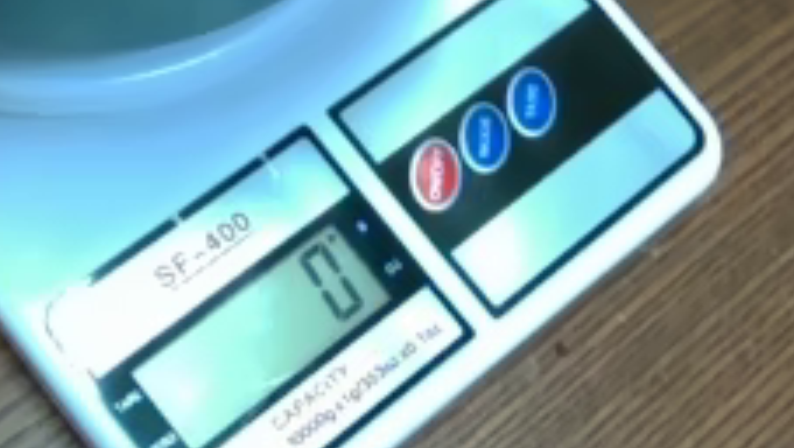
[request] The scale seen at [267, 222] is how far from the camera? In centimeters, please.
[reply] Maybe 22.9 cm.
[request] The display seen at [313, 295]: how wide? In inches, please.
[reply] That'd be about 0.8 in.
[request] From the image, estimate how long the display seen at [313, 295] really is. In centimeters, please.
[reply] About 5.0 cm.
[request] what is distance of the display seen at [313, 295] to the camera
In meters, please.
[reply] 0.227 m or so.
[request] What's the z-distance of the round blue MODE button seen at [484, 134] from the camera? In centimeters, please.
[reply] Its depth is about 24.2 cm.
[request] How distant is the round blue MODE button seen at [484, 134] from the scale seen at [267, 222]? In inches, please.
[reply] Straight line: 2.0 in.
